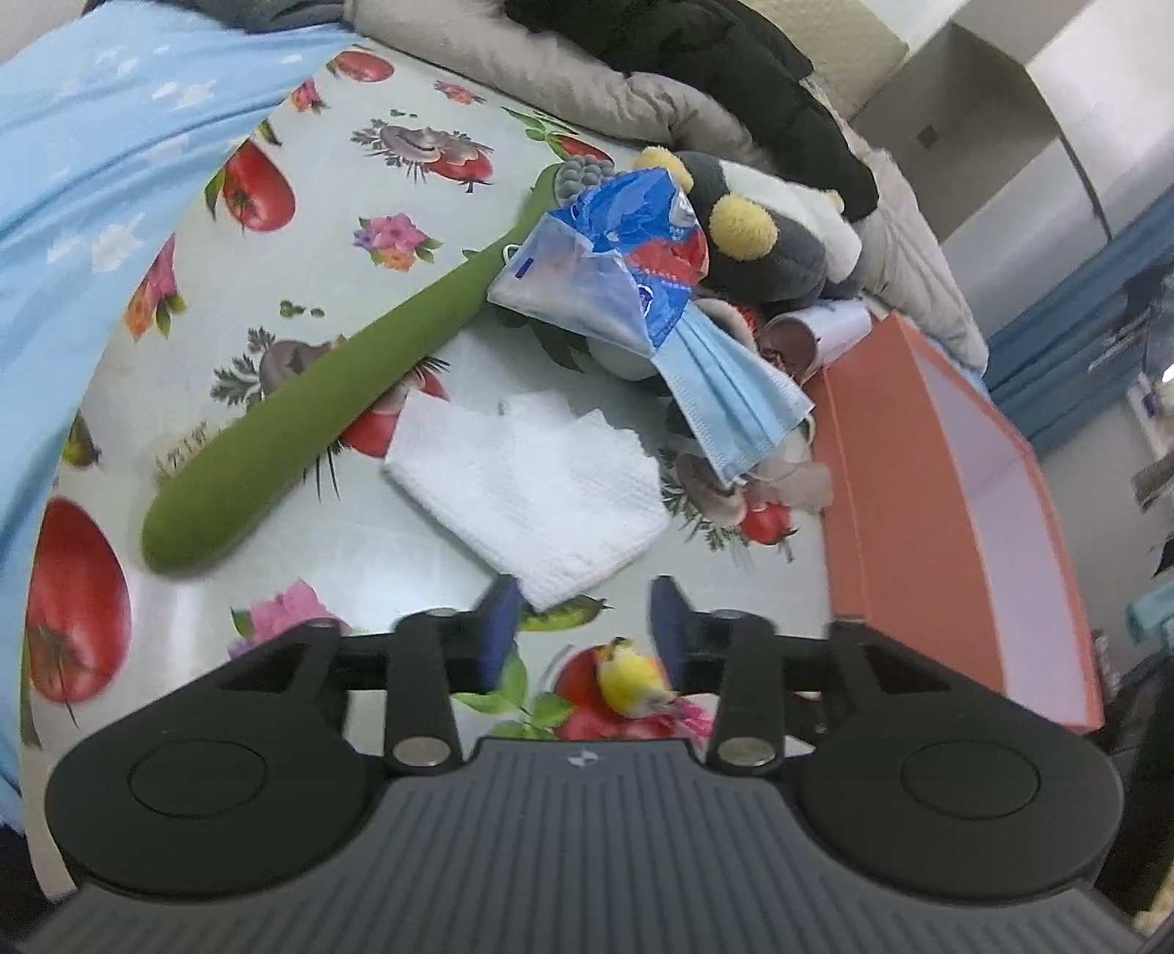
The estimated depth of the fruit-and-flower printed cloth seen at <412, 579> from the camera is 22.9 cm.
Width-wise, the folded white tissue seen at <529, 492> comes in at 12.5 cm.
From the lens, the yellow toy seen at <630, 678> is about 22.9 cm away.
